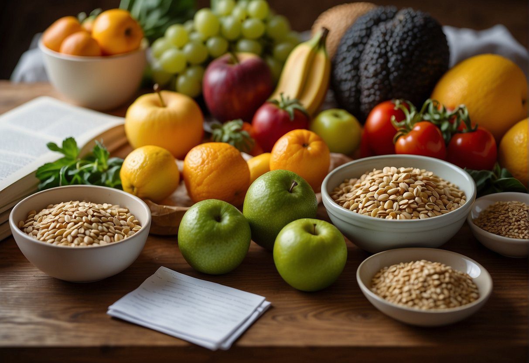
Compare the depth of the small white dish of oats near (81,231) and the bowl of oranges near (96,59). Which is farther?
the bowl of oranges

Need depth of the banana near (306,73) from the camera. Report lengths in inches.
roughly 43.8 in

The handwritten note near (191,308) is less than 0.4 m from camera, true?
no

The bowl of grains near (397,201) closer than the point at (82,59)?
yes

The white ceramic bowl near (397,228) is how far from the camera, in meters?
roughly 0.781 m

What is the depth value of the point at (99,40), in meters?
roughly 1.113 m

